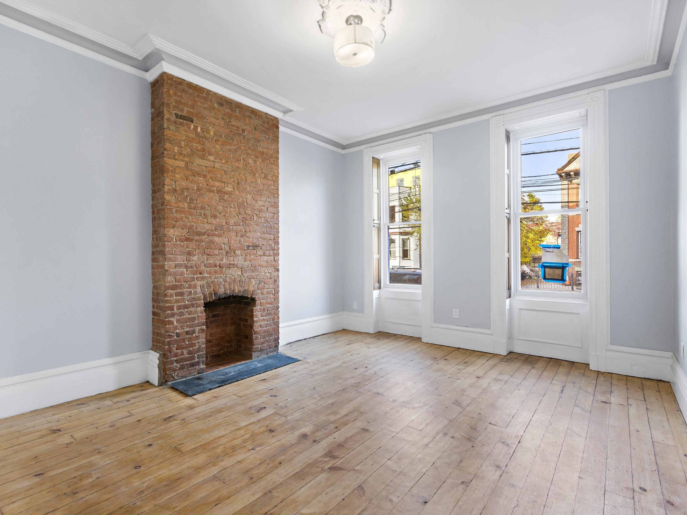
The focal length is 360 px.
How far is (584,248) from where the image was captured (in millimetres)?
4126

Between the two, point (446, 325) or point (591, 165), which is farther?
point (446, 325)

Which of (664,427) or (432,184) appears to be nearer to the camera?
(664,427)

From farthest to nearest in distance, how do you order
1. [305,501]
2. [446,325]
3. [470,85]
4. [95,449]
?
[446,325] → [470,85] → [95,449] → [305,501]

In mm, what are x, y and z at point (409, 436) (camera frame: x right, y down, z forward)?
(445, 1219, 2472)

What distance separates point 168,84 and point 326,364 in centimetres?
325

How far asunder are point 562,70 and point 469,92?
90 centimetres

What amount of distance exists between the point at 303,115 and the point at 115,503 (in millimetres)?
4383

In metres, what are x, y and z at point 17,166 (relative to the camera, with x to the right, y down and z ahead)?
(-2.51, -0.70, 2.73)

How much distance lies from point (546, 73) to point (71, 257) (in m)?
4.78

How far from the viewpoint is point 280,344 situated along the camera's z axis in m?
4.85

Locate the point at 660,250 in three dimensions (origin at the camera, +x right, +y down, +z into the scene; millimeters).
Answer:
(3021, -68, 3519)

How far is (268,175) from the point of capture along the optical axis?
4330 millimetres

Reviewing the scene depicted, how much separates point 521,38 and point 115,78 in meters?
3.64

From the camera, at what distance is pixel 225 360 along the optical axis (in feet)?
13.6

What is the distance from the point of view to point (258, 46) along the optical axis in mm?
3203

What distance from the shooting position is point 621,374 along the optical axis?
369 centimetres

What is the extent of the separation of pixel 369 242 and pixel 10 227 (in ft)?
13.6

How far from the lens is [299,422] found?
2.67m

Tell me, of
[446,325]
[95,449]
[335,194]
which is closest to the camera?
[95,449]

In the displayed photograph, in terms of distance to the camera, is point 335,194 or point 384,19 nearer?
point 384,19

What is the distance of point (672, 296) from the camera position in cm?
346

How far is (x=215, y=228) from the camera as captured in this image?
3745mm
